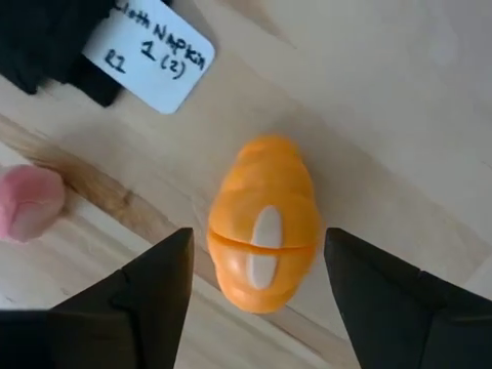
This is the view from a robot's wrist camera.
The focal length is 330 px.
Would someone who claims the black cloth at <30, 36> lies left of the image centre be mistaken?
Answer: no
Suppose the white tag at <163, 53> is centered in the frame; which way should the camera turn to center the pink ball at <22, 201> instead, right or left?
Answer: left
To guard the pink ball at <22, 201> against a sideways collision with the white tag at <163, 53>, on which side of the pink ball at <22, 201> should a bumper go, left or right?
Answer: right
